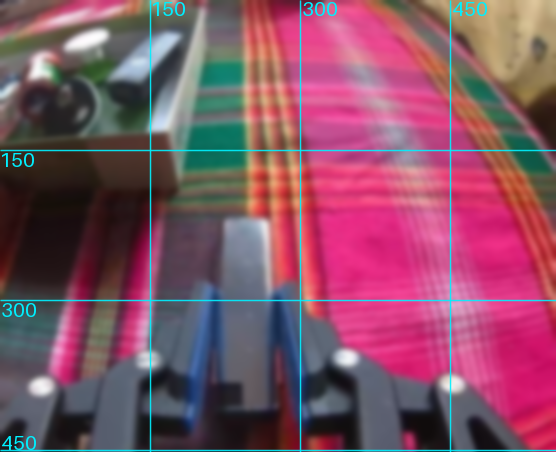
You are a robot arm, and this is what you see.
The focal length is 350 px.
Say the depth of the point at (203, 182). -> 163 millimetres.
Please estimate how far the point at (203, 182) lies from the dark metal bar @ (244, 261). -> 54 millimetres.
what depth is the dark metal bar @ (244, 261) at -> 128 millimetres.
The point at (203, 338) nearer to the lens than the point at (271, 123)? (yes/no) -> Yes.
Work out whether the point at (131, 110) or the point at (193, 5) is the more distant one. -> The point at (193, 5).
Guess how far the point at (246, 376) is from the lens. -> 104 millimetres.
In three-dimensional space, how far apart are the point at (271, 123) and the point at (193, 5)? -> 221 millimetres.
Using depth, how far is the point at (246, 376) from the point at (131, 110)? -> 168 millimetres.
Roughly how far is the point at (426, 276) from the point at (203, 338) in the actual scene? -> 97 millimetres.
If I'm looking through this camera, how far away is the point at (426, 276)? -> 140 millimetres.
